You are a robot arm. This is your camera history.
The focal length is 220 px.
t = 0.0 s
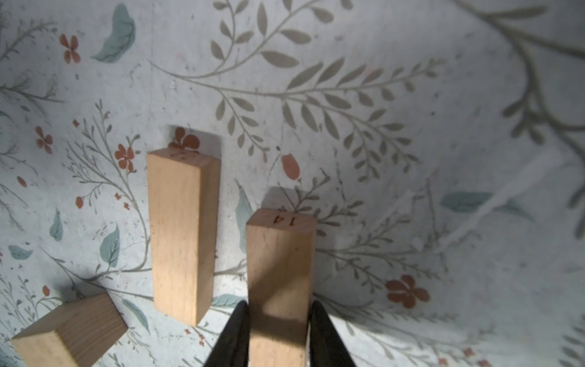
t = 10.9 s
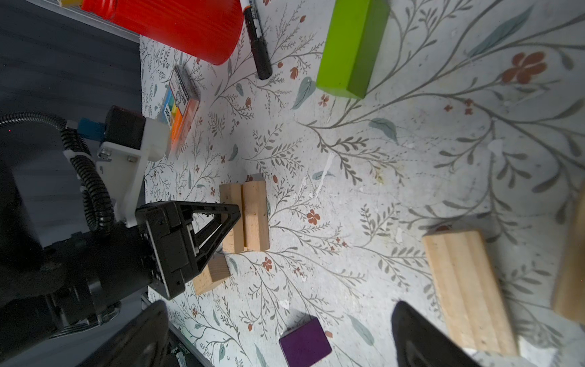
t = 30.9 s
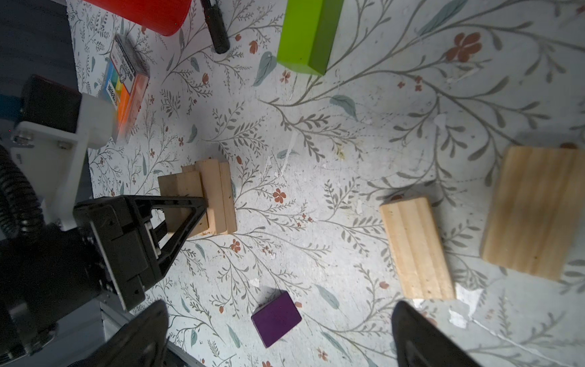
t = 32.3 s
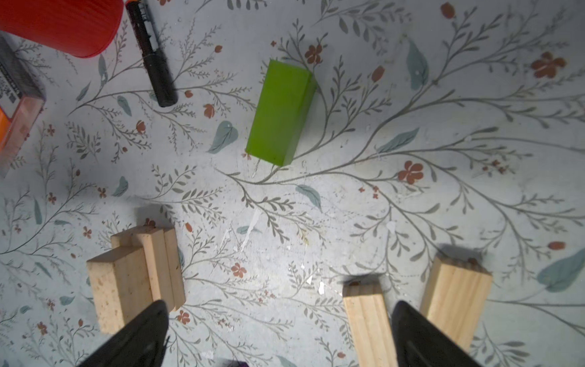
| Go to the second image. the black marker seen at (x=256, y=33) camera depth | 9.9in |
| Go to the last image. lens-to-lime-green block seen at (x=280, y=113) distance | 5.9in |
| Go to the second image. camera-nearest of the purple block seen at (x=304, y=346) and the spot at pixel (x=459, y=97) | The spot at pixel (x=459, y=97) |
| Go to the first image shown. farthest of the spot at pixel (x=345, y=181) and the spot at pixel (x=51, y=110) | The spot at pixel (x=51, y=110) |
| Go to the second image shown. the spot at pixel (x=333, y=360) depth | 8.1in |
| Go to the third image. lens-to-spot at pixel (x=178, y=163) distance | 12.1in |
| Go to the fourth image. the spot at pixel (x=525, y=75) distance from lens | 5.7in |
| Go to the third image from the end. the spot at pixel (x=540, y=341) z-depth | 4.9in |
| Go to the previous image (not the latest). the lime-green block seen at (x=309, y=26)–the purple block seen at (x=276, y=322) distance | 9.3in |
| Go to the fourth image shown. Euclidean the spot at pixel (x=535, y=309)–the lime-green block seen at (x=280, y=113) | 8.3in |
